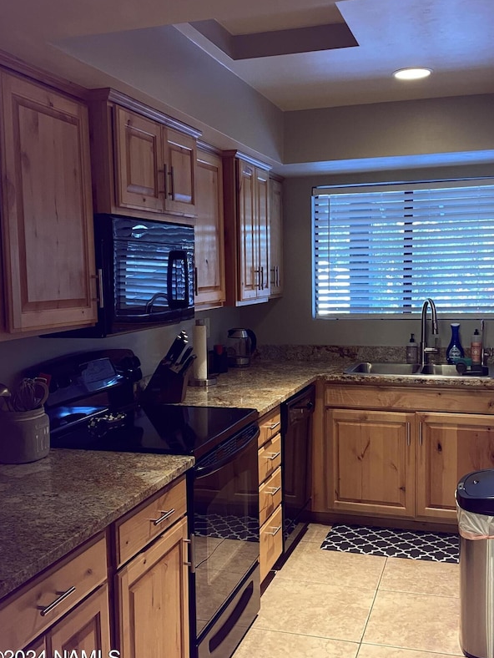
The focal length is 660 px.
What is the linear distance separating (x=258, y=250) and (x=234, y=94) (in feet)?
3.12

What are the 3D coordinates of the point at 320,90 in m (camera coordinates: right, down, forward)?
(0.39, -1.26, 3.46)

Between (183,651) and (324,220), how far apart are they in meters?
2.98

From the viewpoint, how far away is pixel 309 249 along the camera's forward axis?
440cm

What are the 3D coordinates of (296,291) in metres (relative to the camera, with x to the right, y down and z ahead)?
(0.34, -0.26, 4.44)

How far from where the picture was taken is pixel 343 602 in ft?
9.70

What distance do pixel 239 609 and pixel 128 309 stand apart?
1261 millimetres

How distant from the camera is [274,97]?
11.8 feet

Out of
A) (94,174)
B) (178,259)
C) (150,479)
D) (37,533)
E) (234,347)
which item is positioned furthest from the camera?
(234,347)

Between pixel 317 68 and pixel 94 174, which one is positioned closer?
pixel 94 174

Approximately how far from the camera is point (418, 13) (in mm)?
2408

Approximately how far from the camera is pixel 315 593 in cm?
304

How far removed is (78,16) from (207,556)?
1.71m

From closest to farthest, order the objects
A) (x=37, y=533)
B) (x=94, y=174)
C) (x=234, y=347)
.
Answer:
(x=37, y=533), (x=94, y=174), (x=234, y=347)

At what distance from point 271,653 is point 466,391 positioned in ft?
5.72

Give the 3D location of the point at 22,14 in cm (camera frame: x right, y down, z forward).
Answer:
(-56, -79, 165)

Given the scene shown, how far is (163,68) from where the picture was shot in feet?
7.96

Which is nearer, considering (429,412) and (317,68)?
(317,68)

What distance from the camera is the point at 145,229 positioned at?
8.10 feet

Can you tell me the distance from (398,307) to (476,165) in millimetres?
991

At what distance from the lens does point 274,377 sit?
12.1 feet

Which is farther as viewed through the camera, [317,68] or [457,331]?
[457,331]

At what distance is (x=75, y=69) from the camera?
200 centimetres
